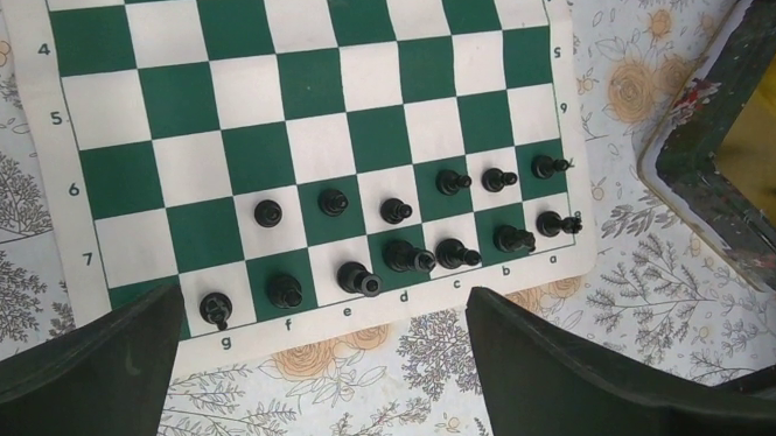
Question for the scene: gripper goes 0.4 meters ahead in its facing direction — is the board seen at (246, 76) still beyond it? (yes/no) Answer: No.
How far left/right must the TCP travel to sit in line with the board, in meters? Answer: 0.047 left
